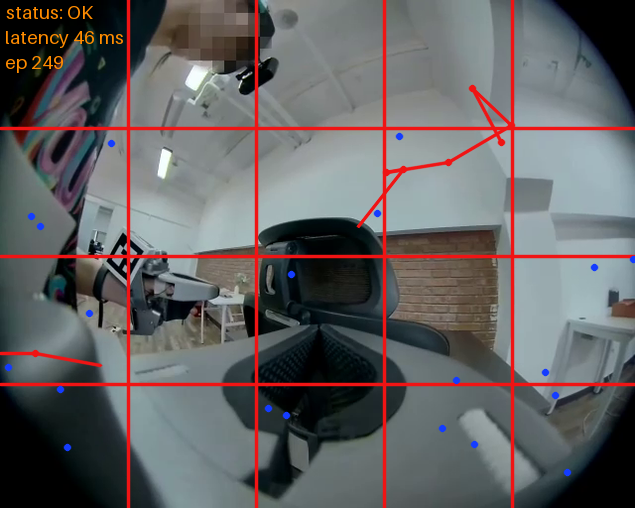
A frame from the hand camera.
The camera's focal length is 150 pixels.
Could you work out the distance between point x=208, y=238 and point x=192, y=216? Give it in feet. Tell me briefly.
Point x=208, y=238 and point x=192, y=216 sit about 4.5 feet from each other.

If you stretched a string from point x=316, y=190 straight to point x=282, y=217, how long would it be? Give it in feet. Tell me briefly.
The 3D distance between point x=316, y=190 and point x=282, y=217 comes to 1.5 feet.

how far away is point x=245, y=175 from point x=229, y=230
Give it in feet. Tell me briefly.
The distance from point x=229, y=230 to point x=245, y=175 is 3.3 feet.

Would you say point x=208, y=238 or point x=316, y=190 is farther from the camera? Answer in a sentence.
Between point x=208, y=238 and point x=316, y=190, the one lying at greater depth is point x=208, y=238.

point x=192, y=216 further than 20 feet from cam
No

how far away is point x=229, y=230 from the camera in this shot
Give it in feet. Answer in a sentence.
The distance from the camera to point x=229, y=230 comes out to 7.2 feet.

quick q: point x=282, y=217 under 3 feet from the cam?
No

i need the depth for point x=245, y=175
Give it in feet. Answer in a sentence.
From where the picture was taken, point x=245, y=175 is about 7.6 feet away.

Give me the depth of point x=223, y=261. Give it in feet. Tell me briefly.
The camera is separated from point x=223, y=261 by 7.6 feet.

